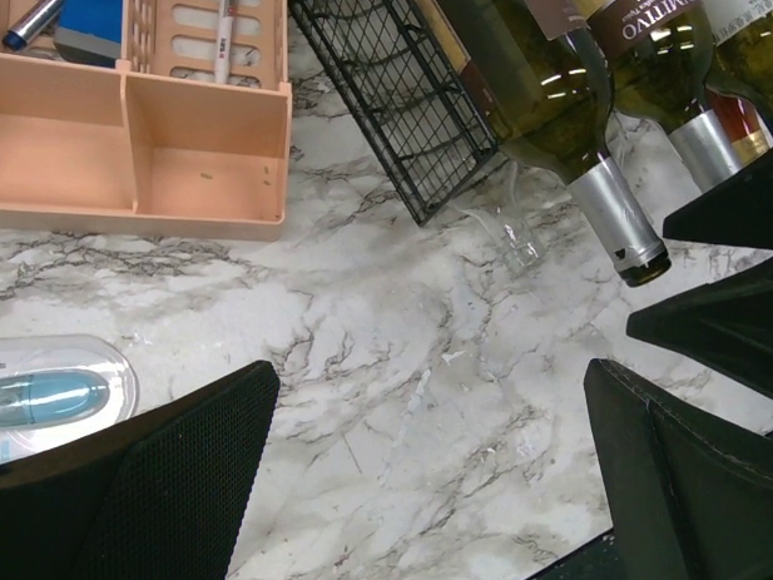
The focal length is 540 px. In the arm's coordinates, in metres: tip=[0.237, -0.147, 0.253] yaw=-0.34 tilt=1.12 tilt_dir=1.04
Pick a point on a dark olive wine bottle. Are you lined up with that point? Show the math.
Dark olive wine bottle: at (758, 23)
Where the gripper would land if lowered straight down: (315, 398)
Gap right in the picture ~ 0.237 m
Gap up in the picture ~ 0.227 m
Picture right, in the arm's axes = (cos(yaw), sin(yaw)) = (cos(-0.34), sin(-0.34)) = (0.943, -0.333)
Picture up, in the arm's axes = (-sin(yaw), cos(yaw)) = (0.333, 0.943)
Move = gap right * picture right + gap up * picture up = 0.237 * (0.943, -0.333) + 0.227 * (0.333, 0.943) = (0.299, 0.135) m
New position = tip + move = (0.237, -0.147) + (0.299, 0.135) = (0.536, -0.012) m
Length of the move = sqrt(0.299**2 + 0.135**2) = 0.328 m
Lined up (within 0.02 m)? 0.328 >= 0.02, so no
